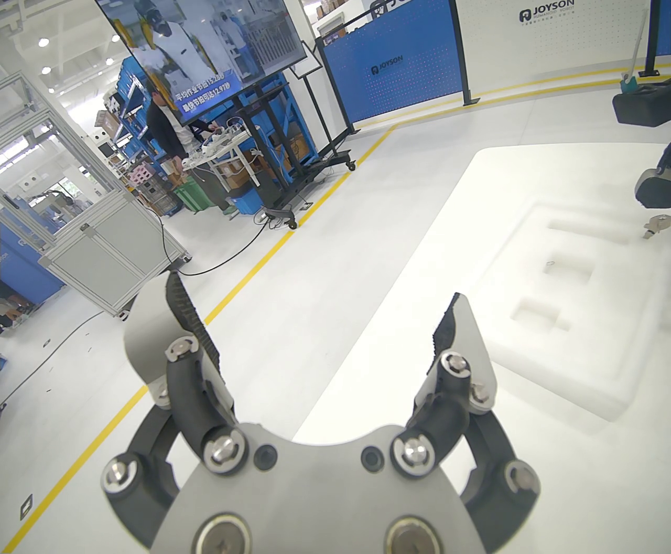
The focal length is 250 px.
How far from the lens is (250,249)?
2298mm

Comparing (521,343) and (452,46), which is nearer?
(521,343)

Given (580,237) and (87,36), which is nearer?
(580,237)

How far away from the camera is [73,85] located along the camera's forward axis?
3605mm

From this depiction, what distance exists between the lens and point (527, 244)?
0.36 m

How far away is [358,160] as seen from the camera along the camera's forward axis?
2708mm

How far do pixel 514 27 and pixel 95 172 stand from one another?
12.846ft

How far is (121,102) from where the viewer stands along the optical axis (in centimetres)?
339.6

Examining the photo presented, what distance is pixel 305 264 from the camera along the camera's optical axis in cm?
176.3

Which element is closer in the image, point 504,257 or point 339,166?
point 504,257

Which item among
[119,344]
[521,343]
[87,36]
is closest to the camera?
[521,343]

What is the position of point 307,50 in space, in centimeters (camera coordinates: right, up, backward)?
(-14.3, 262.5, -270.5)

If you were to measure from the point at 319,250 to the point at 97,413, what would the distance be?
187.0cm

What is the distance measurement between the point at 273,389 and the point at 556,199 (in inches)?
46.16

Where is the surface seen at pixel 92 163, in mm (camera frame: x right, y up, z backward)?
(-2015, 1041, -2069)

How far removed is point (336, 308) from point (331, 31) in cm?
331.3

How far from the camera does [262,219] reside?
2696 millimetres

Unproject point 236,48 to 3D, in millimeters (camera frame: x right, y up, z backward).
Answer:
(-619, 1715, -1733)

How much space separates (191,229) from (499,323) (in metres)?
3.98

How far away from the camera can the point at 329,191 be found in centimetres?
247.1

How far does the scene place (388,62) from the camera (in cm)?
268.0

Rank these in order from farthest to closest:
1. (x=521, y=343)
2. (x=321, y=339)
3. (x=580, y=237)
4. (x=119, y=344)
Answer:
(x=119, y=344), (x=321, y=339), (x=580, y=237), (x=521, y=343)

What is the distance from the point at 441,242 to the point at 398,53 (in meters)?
3.22
